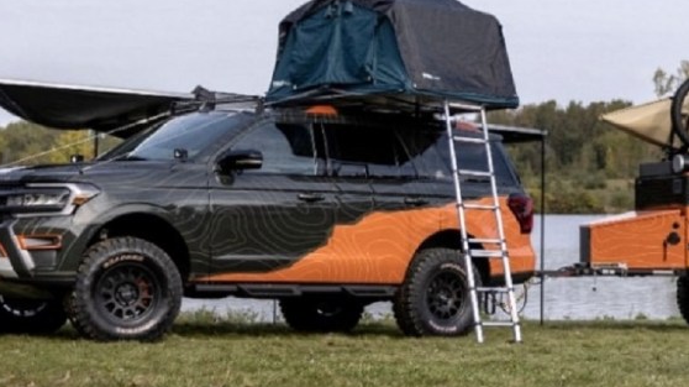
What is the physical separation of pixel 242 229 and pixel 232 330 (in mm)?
1969

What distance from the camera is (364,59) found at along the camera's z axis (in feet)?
47.8

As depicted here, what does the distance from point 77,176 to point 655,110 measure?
6.86 metres

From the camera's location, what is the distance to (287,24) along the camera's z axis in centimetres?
1567

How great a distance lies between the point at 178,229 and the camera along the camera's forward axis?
13414 mm

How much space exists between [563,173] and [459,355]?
37.1 metres

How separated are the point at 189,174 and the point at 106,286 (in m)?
1.10

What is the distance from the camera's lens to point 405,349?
13.1 metres

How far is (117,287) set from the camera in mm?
13122

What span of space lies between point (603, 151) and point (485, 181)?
100 feet

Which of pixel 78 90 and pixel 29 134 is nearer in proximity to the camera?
pixel 78 90

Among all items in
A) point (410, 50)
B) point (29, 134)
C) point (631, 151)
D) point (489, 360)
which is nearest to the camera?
point (489, 360)

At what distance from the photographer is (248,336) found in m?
14.6

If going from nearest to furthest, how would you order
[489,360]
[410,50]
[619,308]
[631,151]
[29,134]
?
[489,360] < [410,50] < [619,308] < [29,134] < [631,151]

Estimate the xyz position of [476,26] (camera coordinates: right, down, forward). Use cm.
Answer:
(113, -143, 1508)

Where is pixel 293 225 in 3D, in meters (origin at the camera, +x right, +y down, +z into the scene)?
(-0.41, 0.25, 14.00)

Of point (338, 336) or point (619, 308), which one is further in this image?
point (619, 308)

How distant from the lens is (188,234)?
1348 cm

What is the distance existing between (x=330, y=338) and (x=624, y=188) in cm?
3156

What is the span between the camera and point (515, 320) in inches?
558

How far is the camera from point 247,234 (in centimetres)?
1378

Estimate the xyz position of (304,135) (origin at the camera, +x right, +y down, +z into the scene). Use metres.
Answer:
(-0.33, -0.47, 14.39)

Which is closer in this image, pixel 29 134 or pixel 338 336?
pixel 338 336
